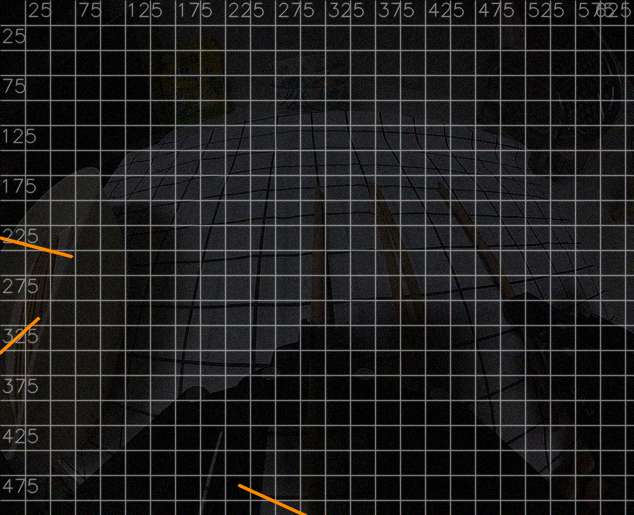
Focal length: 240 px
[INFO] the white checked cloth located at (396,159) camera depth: 0.250 m
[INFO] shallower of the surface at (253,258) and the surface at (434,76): the surface at (253,258)
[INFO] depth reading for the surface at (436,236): 0.181 m
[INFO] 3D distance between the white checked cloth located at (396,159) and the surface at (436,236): 0.120 m
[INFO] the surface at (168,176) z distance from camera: 0.242 m
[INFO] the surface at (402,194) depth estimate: 0.211 m
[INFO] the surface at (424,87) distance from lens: 0.358 m
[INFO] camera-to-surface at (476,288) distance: 0.152 m
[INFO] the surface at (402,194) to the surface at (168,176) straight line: 0.266 m
